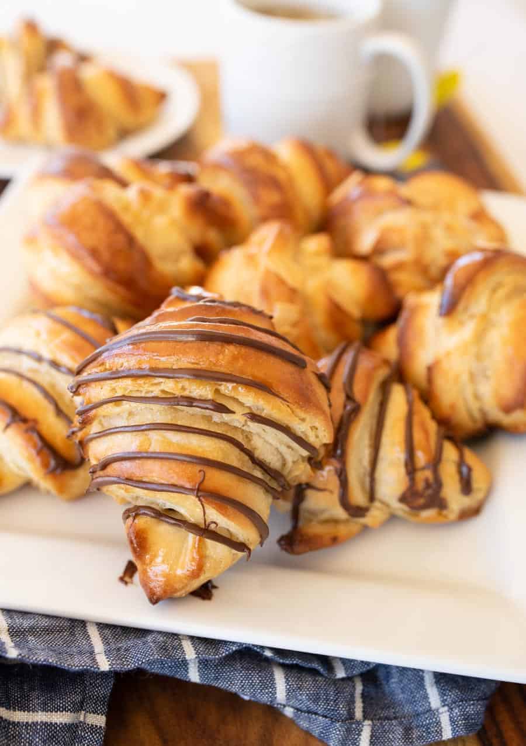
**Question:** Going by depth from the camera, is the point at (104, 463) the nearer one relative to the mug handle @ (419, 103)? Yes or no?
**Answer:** yes

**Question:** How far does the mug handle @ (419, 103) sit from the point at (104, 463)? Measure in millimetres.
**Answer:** approx. 265 millimetres

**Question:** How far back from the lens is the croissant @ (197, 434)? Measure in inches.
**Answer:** approx. 13.4 inches

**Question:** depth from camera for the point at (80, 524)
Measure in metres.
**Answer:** approx. 0.378 metres

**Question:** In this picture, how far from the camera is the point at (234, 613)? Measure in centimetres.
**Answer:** approx. 34.9 centimetres

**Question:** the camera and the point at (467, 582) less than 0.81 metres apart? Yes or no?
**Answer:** yes

